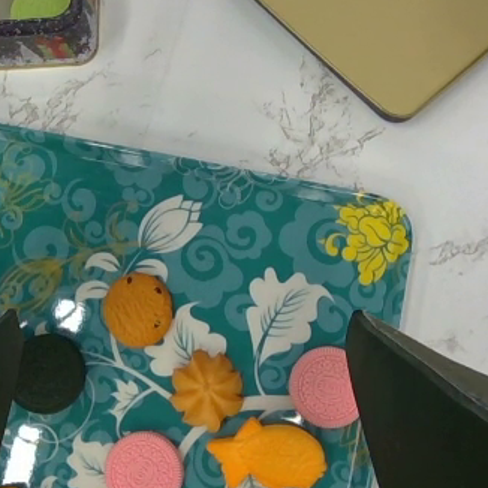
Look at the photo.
Would a gripper nudging the orange round cookie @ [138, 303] straight to the image's closest side edge push it right or left?
Answer:
Left
Where, right or left, would the orange round cookie be in a top-bottom flipped copy of the picture?
Answer:
Left
